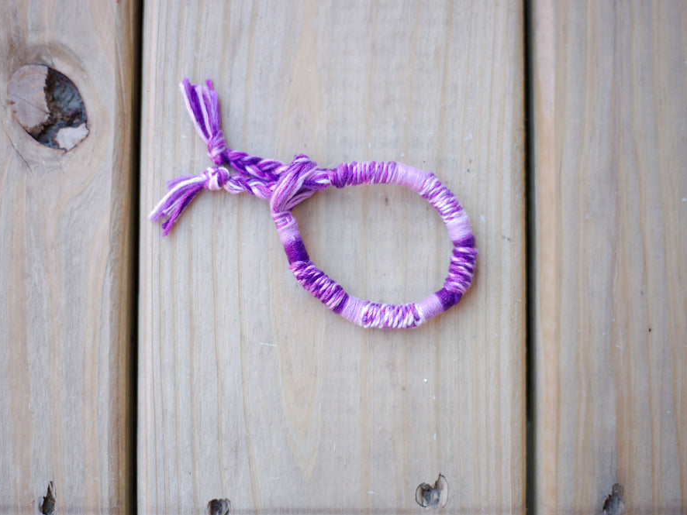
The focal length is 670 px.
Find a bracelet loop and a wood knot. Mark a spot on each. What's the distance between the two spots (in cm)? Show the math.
Bracelet loop: pixel (298, 191), depth ≈ 24.1 cm
Wood knot: pixel (47, 107), depth ≈ 25.0 cm
Offset across the image ≈ 10.0 cm
Depth offset = 25.0 - 24.1 = 0.9 cm
Total distance = sqrt(offset across the image^2 + depth offset^2) = sqrt(10.0^2 + 0.9^2) = 10.0 cm
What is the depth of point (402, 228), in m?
0.249
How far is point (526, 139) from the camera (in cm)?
25.8
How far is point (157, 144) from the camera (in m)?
0.250
